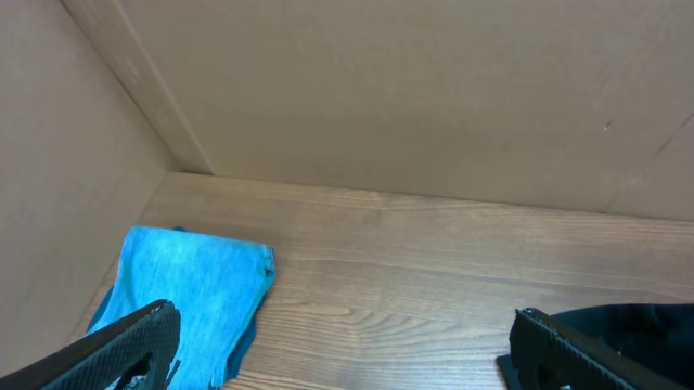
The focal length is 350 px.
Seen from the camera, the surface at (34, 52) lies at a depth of 493 mm.
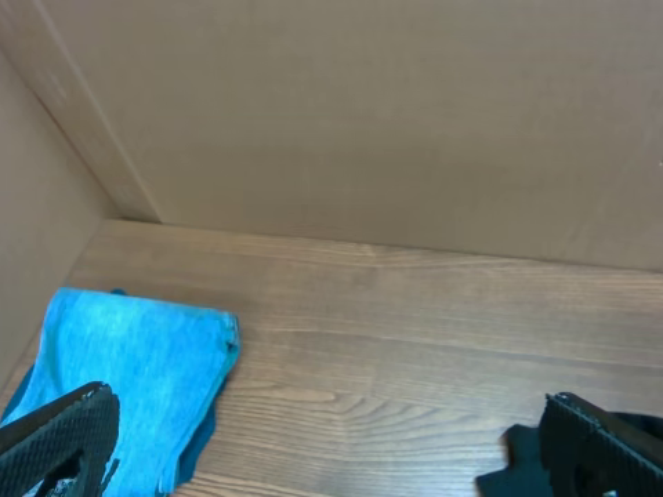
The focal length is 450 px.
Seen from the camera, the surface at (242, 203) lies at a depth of 717 mm.
